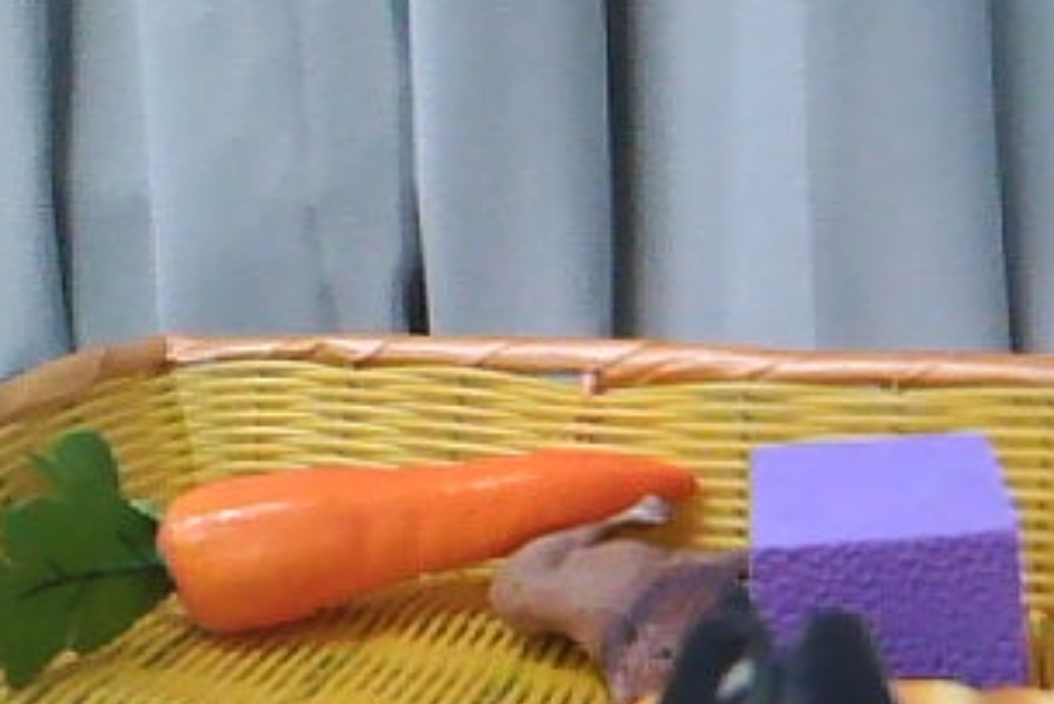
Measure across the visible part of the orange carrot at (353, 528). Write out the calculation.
Real size ~ 13.1 cm
Edges: (166, 570), (657, 461)
Apparent size = sqrt((657 - 166)**2 + (570 - 461)**2) = 503 px
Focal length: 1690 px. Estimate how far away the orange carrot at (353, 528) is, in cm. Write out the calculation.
Depth = focal length * real size / apparent size = 1690 * 13.1 / 503 = 44.0 cm
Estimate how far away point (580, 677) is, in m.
0.430
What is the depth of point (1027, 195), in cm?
68.5
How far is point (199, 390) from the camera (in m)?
0.531
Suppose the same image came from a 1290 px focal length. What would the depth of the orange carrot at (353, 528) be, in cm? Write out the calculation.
Depth = focal length * real size / apparent size = 1290 * 13.1 / 503 = 33.6 cm
